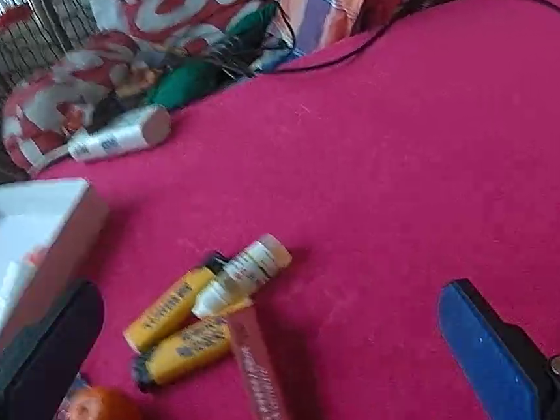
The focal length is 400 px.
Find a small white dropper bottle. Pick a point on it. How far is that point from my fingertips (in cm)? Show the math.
Where the fingertips would meet: at (273, 274), depth ≈ 12.9 cm
Small white dropper bottle: at (261, 259), depth ≈ 21.7 cm
Forward = object depth − fingertip depth = 21.7 − 12.9 = 8.8 cm
Right of the fingertips ≈ -0.6 cm
Down from the fingertips ≈ 1.6 cm
Total distance = √(forward² + right² + down²) = √(8.8² + (-0.6)² + 1.6²) = 9.0 cm
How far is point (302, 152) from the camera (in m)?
0.31
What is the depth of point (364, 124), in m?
0.30
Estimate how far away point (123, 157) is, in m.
0.43
